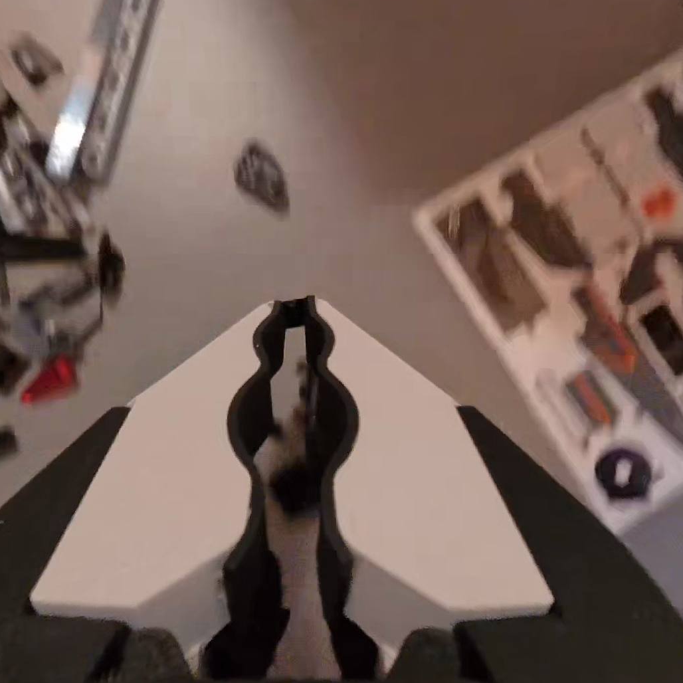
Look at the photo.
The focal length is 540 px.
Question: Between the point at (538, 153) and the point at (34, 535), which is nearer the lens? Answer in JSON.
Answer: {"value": "point at (34, 535)"}

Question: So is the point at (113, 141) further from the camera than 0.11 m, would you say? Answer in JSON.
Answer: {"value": true}

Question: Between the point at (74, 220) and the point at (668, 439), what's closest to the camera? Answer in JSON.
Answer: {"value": "point at (74, 220)"}

